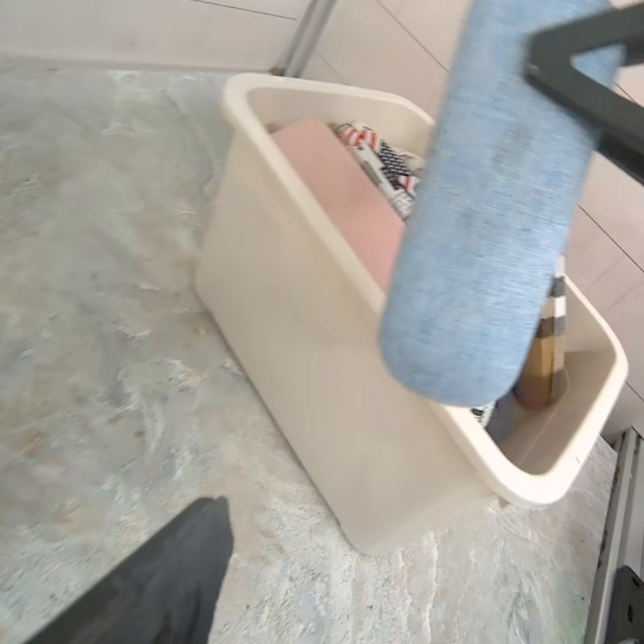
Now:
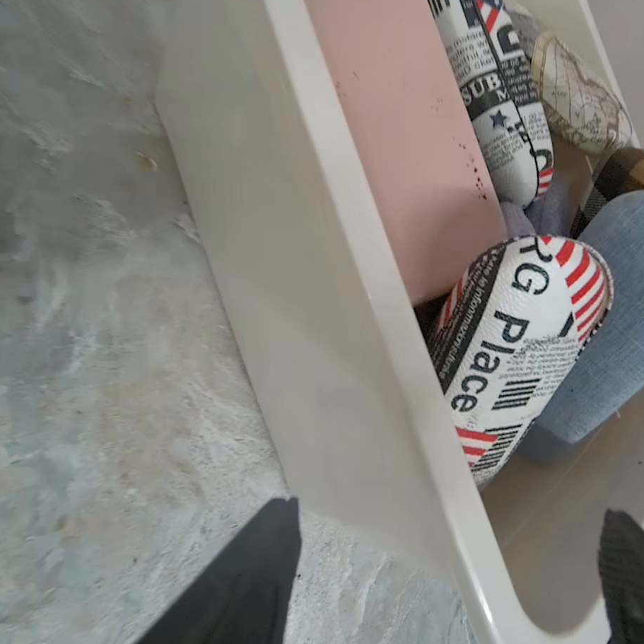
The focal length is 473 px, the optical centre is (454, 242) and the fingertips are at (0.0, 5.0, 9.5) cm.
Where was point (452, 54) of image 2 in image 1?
[392, 205]
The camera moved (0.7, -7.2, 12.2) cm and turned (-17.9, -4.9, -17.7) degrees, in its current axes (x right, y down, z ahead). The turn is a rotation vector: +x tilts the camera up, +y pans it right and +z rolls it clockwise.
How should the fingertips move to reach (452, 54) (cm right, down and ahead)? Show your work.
Same point in image 1: (392, 205)
Lens distortion: small, but non-square pixels can throw off triangulation
Depth ≈ 21.3 cm
Right of the camera ≈ -0.1 cm
Down from the camera ≈ -7.9 cm
From the fingertips = (right, down, depth) - fingertips = (-0.1, -7.9, 21.3) - (0.0, 5.0, 9.5) = (-0.1, -12.9, 11.8) cm
Between the fingers? no
